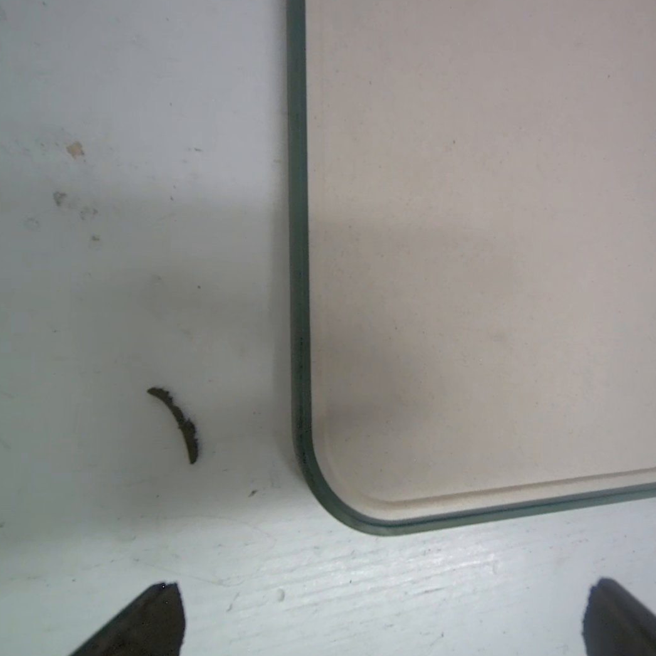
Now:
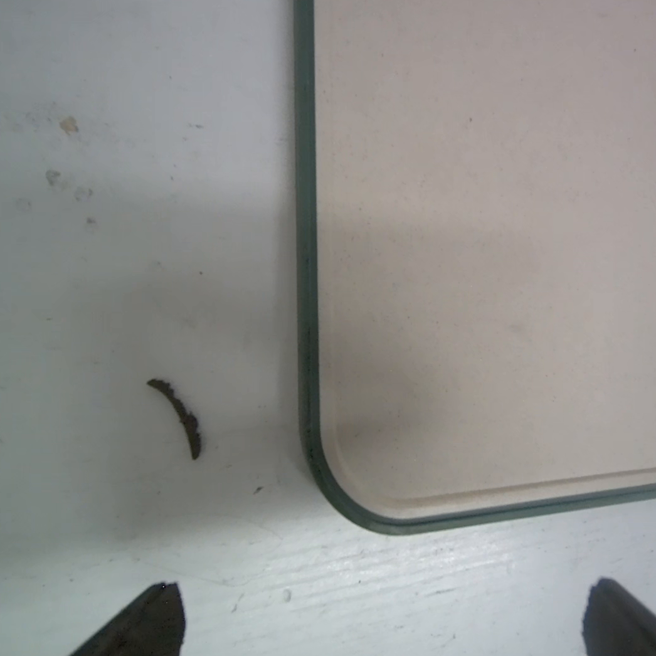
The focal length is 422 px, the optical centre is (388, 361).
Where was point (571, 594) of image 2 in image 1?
[555, 594]
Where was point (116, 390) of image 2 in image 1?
[117, 398]
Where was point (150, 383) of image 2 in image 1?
[150, 391]
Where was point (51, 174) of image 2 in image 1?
[58, 195]
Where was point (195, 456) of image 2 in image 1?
[193, 461]
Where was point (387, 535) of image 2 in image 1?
[377, 536]
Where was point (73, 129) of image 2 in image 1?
[79, 153]
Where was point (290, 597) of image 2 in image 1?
[283, 597]
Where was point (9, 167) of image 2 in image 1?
[18, 188]
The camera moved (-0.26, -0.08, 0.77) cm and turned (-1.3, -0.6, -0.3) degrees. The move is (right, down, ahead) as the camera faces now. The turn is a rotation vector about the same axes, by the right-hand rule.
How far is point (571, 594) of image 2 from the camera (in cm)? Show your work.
Same point in image 1: (555, 594)
Lens distortion: small, but non-square pixels can throw off triangulation
Depth by eye ≈ 17.3 cm
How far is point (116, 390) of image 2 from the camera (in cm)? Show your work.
Same point in image 1: (117, 398)
Lens distortion: small
Corrected for the turn = (117, 398) rotated by (1.3, 0.6, 0.3) degrees = (123, 387)
Disparity in x = 123 - 116 = 7 px, too small to triangulate
Depth by eye ≈ 12.6 cm
